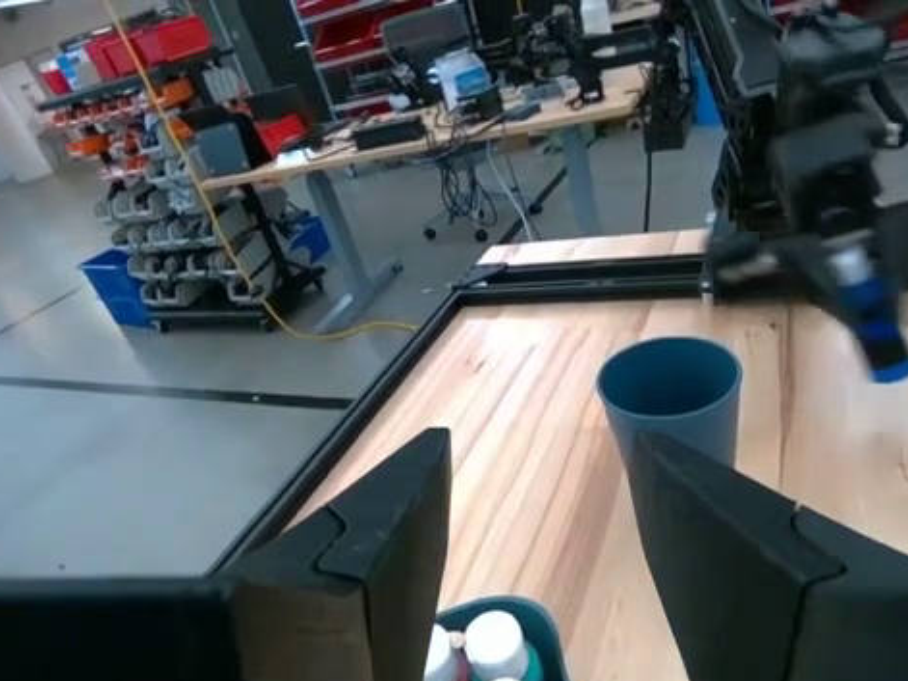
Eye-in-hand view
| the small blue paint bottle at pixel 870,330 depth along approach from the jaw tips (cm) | 29.4 |
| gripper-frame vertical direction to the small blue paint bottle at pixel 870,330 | down |
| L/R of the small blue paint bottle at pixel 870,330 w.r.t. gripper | right |
